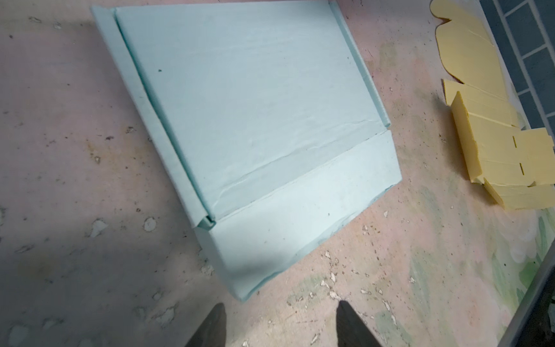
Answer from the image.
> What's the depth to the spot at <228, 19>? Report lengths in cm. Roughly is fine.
13cm
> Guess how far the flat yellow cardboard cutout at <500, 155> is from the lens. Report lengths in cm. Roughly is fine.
34cm
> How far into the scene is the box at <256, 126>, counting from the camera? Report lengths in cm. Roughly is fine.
12cm
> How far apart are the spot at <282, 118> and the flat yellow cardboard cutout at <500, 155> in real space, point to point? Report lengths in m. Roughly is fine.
0.41m
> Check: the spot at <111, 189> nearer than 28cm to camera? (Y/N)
Y
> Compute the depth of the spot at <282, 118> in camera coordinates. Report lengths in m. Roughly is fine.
0.13m
